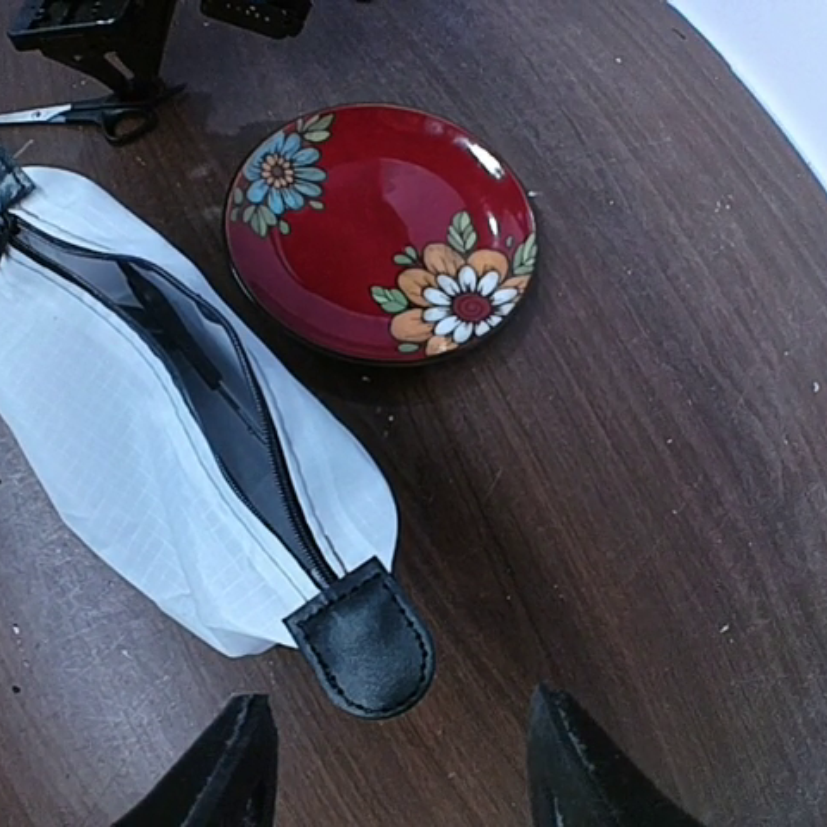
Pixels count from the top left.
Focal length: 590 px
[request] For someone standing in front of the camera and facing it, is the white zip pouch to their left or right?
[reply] right
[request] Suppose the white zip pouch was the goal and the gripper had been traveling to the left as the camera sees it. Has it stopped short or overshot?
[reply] stopped short
